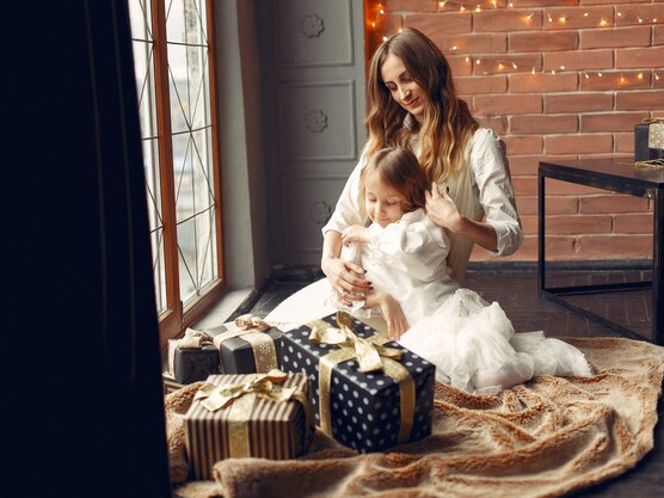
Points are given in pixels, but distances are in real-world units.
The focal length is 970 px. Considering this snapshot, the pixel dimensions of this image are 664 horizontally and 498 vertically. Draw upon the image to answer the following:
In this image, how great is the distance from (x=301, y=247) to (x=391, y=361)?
98.8 inches

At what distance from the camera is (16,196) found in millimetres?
1327

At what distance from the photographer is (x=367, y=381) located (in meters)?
2.30

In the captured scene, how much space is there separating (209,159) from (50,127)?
2966 millimetres

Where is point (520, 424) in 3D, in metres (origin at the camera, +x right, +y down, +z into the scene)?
(0.49, 0.46, 2.54)

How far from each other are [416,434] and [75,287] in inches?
48.4

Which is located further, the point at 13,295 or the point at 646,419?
the point at 646,419

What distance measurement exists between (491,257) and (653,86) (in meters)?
1.15

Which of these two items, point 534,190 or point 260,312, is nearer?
point 260,312

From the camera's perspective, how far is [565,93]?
15.7 feet

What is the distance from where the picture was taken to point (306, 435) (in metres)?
2.32

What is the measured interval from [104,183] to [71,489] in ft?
1.53

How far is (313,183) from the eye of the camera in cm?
479

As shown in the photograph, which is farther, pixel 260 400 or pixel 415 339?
pixel 415 339

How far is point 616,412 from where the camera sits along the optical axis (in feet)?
8.35

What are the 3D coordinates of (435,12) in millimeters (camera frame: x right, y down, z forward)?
(510, -1167, 4773)

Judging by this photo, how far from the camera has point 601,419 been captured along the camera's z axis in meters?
2.48

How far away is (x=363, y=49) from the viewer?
4642mm

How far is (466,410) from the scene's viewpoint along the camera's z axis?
2.57 metres

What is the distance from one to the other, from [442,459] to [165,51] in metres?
1.98

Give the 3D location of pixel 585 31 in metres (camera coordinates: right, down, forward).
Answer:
(1.23, -1.06, 4.71)

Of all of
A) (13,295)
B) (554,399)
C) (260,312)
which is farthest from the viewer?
(260,312)

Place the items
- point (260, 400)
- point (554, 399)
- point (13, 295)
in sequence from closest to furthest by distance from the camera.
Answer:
point (13, 295) → point (260, 400) → point (554, 399)
